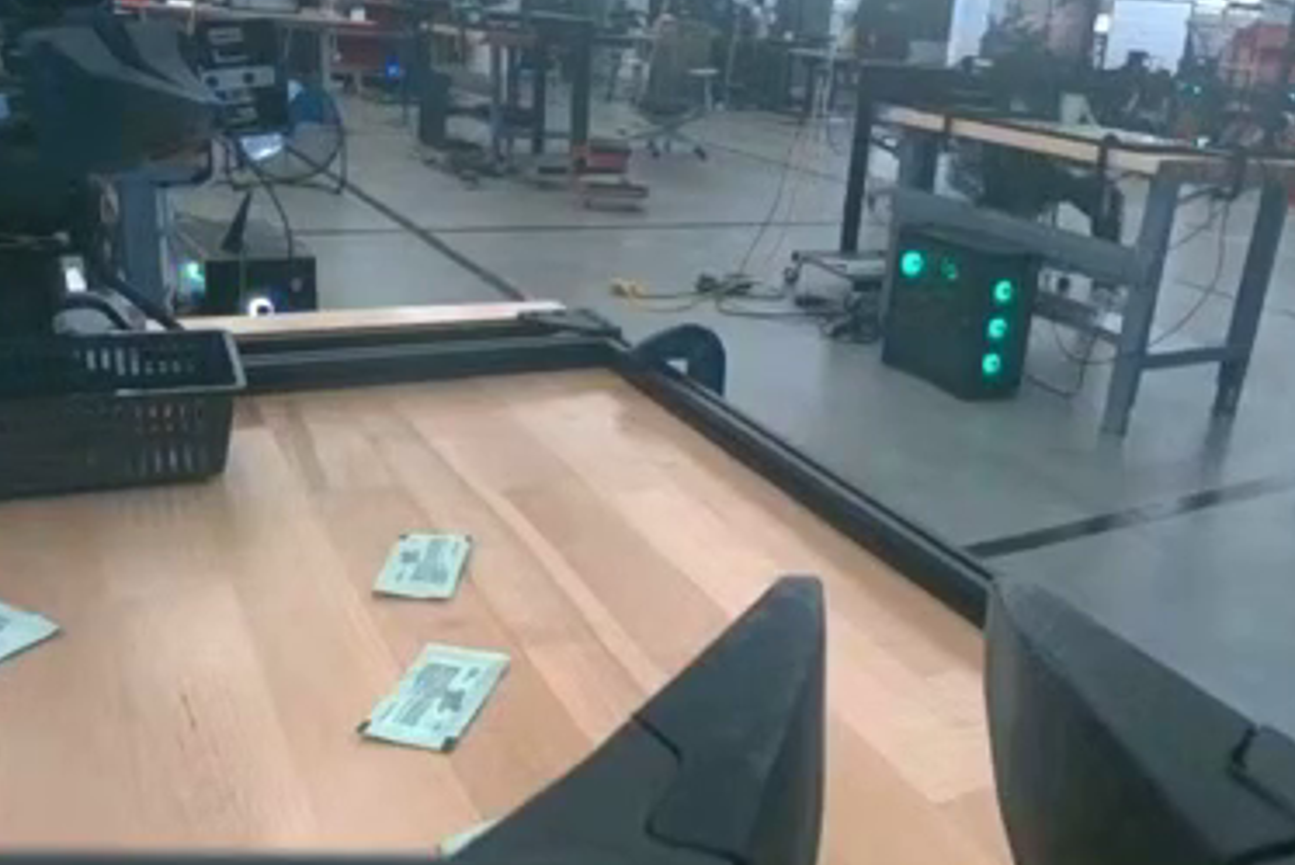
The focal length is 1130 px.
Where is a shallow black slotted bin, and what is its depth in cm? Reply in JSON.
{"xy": [60, 411], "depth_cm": 52.4}
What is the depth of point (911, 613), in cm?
52.4
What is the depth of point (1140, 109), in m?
3.245
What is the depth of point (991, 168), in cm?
355.9
